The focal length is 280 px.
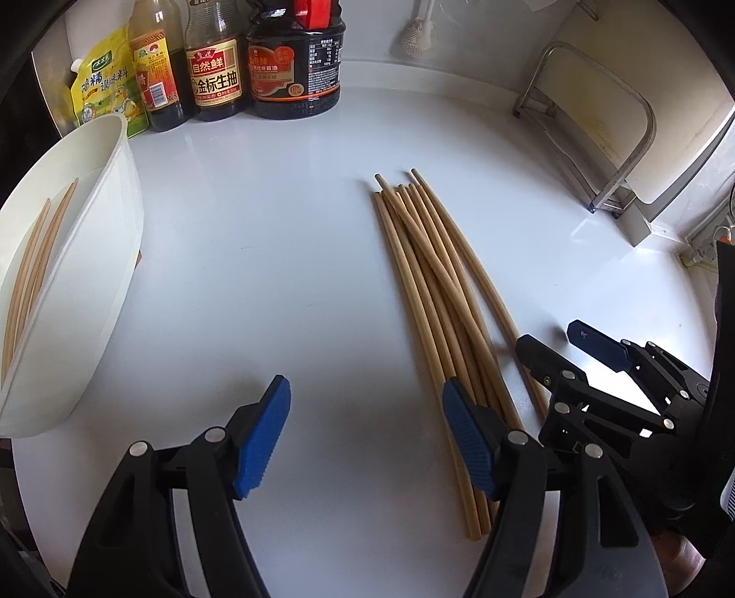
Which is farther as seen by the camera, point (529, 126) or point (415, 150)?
point (529, 126)

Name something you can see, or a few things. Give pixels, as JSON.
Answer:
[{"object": "tub", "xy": [115, 258]}]

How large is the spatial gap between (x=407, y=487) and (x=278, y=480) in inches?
2.60

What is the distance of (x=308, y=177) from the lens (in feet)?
0.660

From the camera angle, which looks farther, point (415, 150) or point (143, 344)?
point (415, 150)

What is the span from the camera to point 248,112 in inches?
9.58

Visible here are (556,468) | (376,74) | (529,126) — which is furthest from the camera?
(529,126)

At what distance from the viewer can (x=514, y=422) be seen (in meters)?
0.133

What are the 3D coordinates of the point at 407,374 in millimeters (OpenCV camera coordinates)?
(22, 36, 149)

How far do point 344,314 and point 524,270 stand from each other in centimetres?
14.0

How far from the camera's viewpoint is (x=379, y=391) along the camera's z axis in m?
0.143

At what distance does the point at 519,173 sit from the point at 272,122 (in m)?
0.269

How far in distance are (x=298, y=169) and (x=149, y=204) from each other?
13.8 centimetres

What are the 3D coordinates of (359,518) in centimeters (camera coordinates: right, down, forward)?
(-0.4, 10.6, 11.4)

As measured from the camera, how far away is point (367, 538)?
109 millimetres

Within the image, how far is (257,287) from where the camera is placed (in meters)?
0.159

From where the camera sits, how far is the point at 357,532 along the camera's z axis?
0.361ft

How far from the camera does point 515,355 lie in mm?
161
